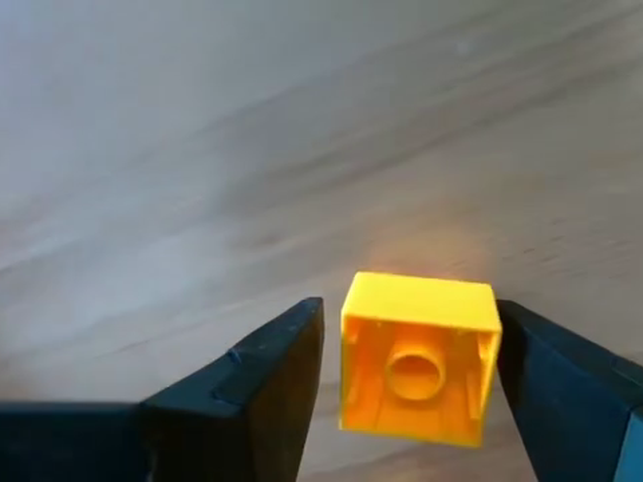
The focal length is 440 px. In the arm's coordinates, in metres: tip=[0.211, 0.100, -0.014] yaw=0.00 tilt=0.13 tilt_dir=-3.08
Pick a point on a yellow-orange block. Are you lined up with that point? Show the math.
Yellow-orange block: pixel (419, 322)
Where the gripper would land: (416, 320)
Offset right in the image ~ 0.001 m
Offset up in the image ~ 0.010 m
Image right, in the arm's axes = (cos(yaw), sin(yaw)) = (cos(0.00), sin(0.00)) = (1.000, 0.000)
Image up, in the arm's axes = (-sin(yaw), cos(yaw)) = (0.000, 1.000)
Move = offset right * image right + offset up * image up = 0.001 * (1.000, 0.000) + 0.010 * (0.000, 1.000) = (0.001, 0.010) m
Goal = tip + move = (0.211, 0.100) + (0.001, 0.010) = (0.212, 0.110) m
Distance to move = sqrt(0.001**2 + 0.010**2) = 0.010 m
Lined up (within 0.02 m)? 0.010 < 0.02, so yes
